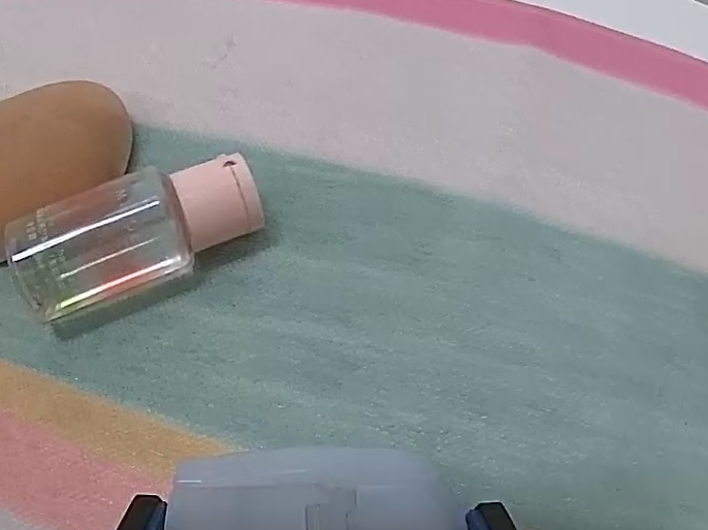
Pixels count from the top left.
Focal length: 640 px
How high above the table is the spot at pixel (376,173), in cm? 0.0
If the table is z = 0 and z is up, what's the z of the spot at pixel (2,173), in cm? 1.6
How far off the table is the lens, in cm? 12.9
